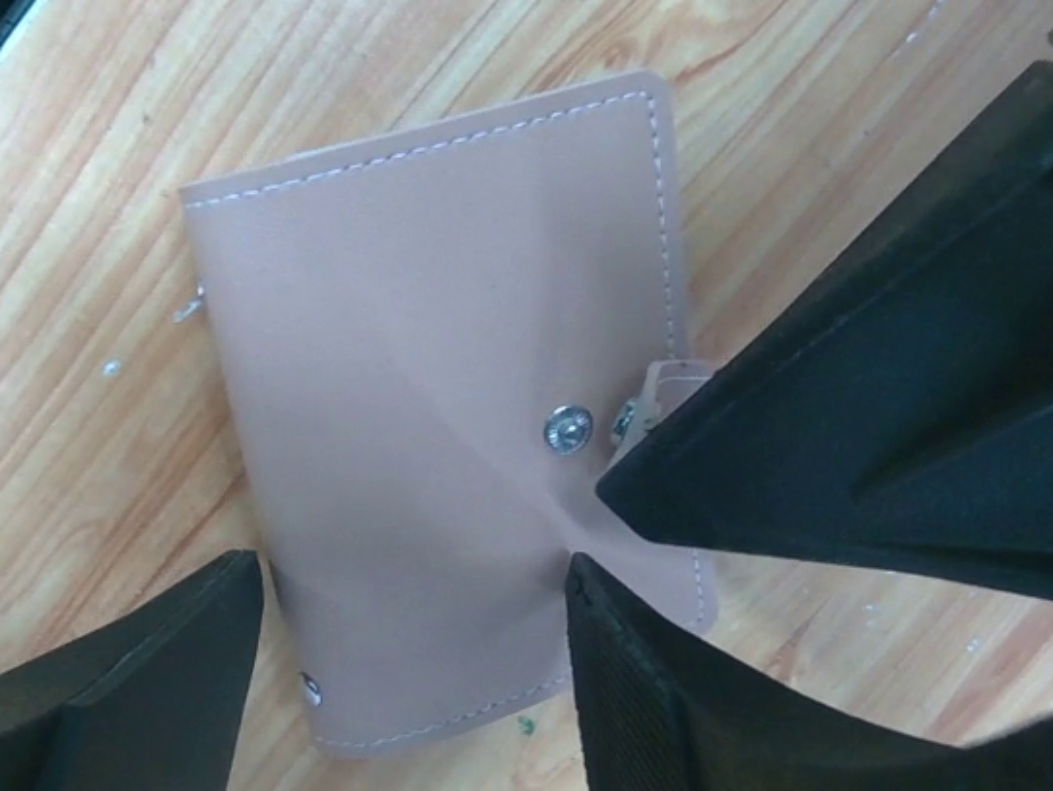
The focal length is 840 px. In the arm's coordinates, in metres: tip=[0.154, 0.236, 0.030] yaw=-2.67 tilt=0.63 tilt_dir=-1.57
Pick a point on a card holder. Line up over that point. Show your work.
Card holder: at (441, 263)
Spot straight below the gripper: (404, 571)
Gap right in the picture ≈ 0.006 m
Gap up in the picture ≈ 0.053 m
Picture right, in the arm's axes = (cos(yaw), sin(yaw)) = (cos(-2.67), sin(-2.67)) = (-0.891, -0.454)
Picture up, in the arm's axes = (-sin(yaw), cos(yaw)) = (0.454, -0.891)
Move = gap right * picture right + gap up * picture up = 0.006 * (-0.891, -0.454) + 0.053 * (0.454, -0.891) = (0.019, -0.050) m
Target = tip + move = (0.154, 0.236) + (0.019, -0.050) = (0.173, 0.186) m
Length of the move = sqrt(0.019^2 + (-0.050)^2) = 0.053 m
Lined up before moving (within 0.02 m)? 0.053 >= 0.02, so no
